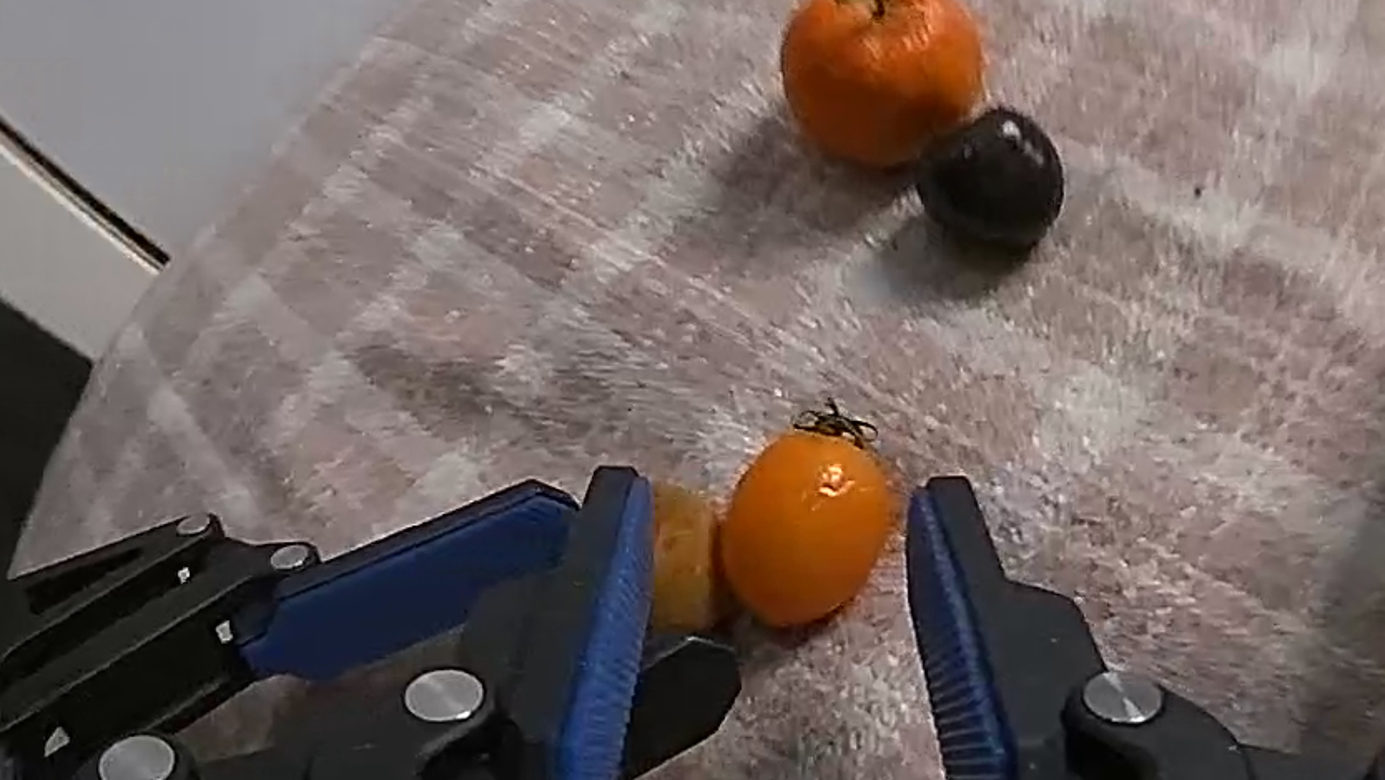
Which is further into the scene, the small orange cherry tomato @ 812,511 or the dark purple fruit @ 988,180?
My answer is the dark purple fruit.
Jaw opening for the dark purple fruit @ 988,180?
Something like 0.023 meters.
